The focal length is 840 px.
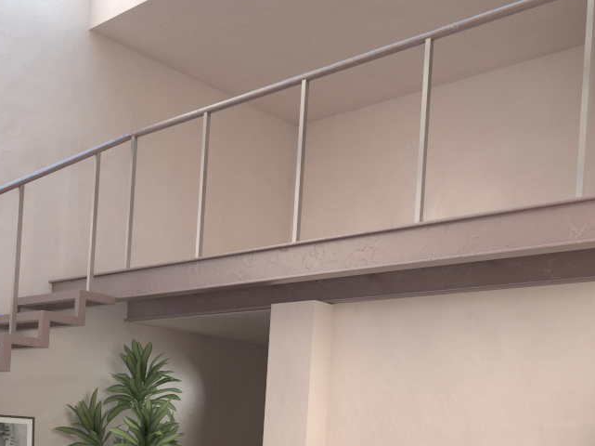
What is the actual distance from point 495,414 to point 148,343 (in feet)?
11.9

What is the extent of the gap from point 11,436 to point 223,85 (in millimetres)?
3694

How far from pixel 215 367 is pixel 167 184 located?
165 cm

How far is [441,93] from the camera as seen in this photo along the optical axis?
7.75 meters

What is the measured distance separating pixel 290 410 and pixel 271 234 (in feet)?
10.9

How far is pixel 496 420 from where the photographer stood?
14.8 feet

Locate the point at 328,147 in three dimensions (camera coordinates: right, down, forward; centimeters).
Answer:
(30, -70, 859)

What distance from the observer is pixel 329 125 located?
8643 mm

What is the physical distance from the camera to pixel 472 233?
13.5ft

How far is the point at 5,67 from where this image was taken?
22.3ft

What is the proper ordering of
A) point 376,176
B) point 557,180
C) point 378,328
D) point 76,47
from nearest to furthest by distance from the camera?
point 378,328, point 557,180, point 76,47, point 376,176

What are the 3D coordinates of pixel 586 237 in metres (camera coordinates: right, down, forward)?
(1.24, 0.06, 3.68)

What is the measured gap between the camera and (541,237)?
3831 millimetres

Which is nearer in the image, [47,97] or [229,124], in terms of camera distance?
[47,97]

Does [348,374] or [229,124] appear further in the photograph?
[229,124]

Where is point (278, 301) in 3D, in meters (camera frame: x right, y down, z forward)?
(-0.13, 0.54, 5.94)

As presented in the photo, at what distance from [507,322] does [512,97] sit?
3.05 metres

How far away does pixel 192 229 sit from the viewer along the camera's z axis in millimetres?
7827

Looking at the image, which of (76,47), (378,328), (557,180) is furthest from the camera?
(76,47)

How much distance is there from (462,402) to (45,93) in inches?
163

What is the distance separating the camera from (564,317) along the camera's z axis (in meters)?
4.41

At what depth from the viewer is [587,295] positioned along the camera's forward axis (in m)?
4.36

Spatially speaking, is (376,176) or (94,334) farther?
(376,176)
